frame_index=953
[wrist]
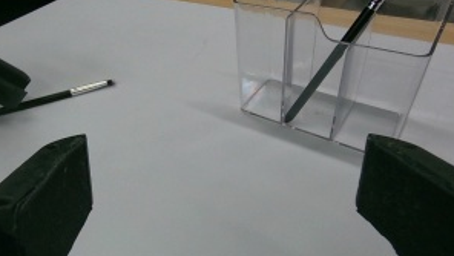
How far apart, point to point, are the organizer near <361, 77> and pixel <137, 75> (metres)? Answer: 0.24
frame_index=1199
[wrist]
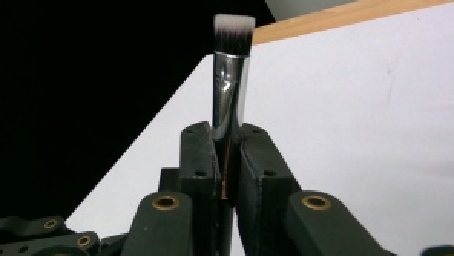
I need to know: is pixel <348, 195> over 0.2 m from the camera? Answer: Yes.
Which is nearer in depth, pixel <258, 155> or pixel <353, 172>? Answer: pixel <258, 155>
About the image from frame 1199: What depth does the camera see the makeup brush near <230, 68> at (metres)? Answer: 0.09
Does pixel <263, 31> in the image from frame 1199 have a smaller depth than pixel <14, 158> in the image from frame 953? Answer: No.
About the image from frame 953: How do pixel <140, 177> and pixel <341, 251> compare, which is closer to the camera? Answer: pixel <341, 251>
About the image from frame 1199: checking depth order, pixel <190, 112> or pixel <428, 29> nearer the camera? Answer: pixel <428, 29>
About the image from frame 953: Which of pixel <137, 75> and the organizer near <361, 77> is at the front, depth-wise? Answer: organizer near <361, 77>
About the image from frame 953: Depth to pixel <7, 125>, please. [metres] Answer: 0.32
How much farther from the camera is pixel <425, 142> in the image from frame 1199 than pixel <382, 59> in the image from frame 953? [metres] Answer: 0.05
